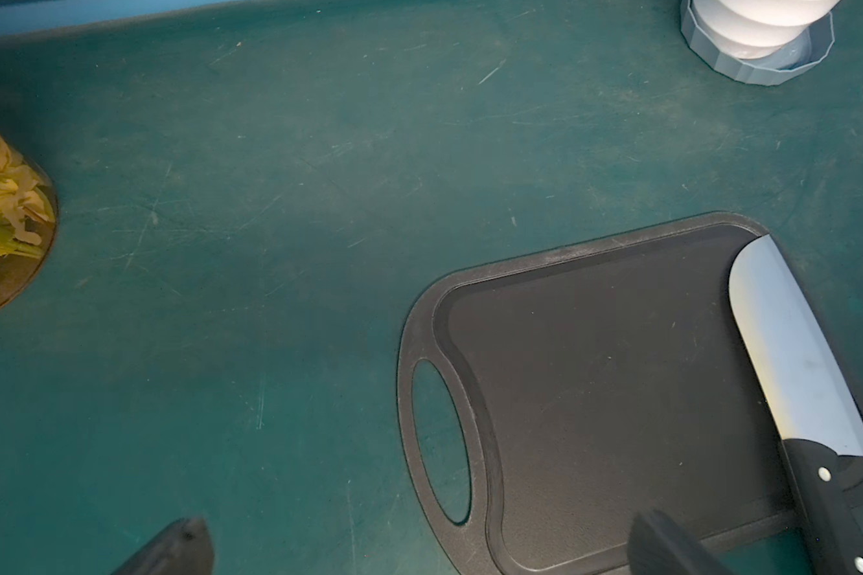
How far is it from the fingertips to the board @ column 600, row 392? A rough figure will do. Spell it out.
Two hundred thirty-one millimetres
